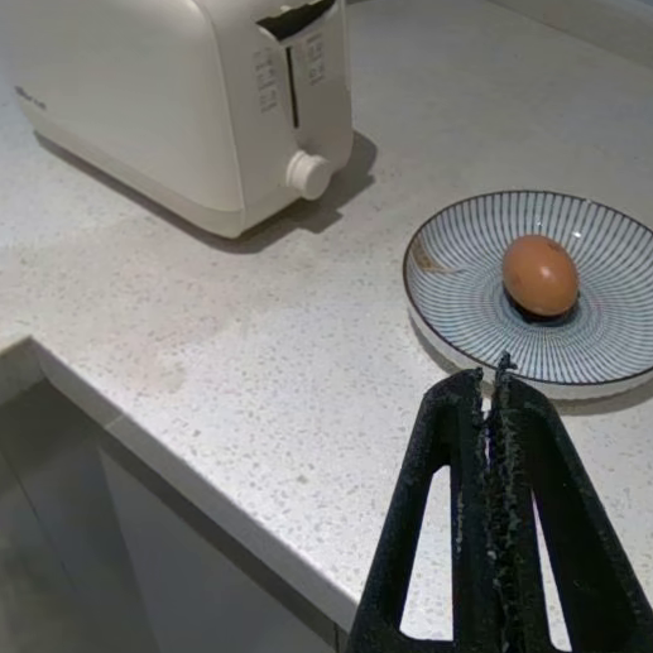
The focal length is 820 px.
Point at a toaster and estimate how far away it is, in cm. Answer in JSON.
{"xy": [179, 76], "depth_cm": 45.0}
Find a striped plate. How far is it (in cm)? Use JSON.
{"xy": [595, 354], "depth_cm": 49.9}
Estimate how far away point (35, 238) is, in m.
0.541
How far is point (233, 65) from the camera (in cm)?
44.7
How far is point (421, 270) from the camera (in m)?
0.520
